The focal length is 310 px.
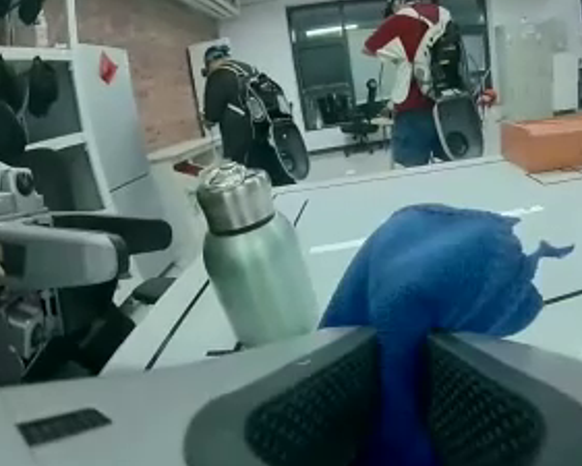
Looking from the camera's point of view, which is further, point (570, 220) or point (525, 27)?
point (525, 27)

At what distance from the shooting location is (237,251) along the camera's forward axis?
0.781ft

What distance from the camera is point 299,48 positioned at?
173.86 inches

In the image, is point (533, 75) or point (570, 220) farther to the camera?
point (533, 75)

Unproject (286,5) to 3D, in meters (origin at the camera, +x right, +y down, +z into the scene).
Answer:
(-0.290, -3.415, 4.178)

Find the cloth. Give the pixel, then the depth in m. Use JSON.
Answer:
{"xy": [421, 311], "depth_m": 0.098}

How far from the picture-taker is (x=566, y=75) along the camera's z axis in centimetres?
330.4

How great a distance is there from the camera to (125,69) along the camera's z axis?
1.947 meters

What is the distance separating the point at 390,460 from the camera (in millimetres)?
101

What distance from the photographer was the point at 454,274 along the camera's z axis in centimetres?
9.5

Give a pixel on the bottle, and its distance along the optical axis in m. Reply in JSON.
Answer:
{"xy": [255, 261], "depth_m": 0.238}

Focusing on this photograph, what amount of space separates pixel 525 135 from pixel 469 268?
50.7cm

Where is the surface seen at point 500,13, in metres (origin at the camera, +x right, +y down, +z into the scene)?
(3.028, -3.420, 3.338)

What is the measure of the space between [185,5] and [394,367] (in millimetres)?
4981

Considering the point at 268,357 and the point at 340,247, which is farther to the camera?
the point at 340,247

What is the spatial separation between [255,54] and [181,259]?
11.839 feet

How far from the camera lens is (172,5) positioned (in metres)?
3.454

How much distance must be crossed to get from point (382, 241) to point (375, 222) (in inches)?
12.99

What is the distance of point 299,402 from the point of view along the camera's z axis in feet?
0.264
